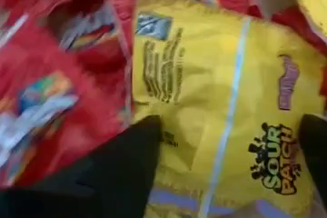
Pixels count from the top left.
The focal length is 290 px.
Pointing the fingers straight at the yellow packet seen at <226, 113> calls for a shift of 4 millimetres to the left and 12 millimetres up.
